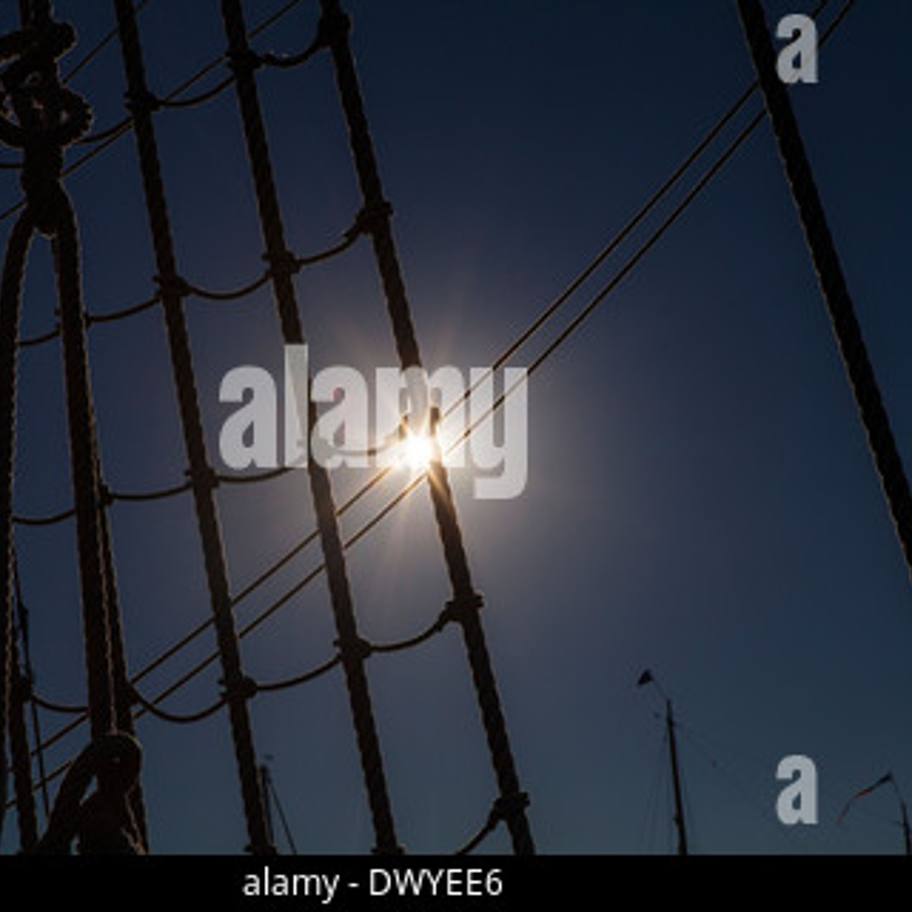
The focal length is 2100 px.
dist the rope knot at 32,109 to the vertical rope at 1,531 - 0.8 meters
